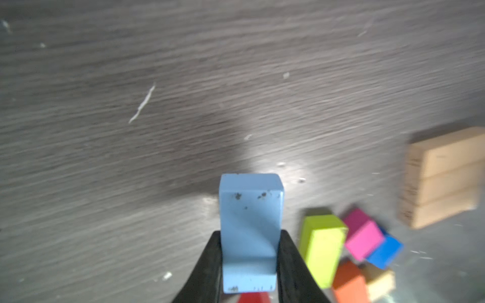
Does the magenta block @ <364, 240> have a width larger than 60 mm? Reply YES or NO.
NO
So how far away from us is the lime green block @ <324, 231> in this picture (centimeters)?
around 13 cm
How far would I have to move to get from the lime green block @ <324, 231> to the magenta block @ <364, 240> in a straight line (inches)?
around 2 in
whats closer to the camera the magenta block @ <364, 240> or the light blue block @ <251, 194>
the light blue block
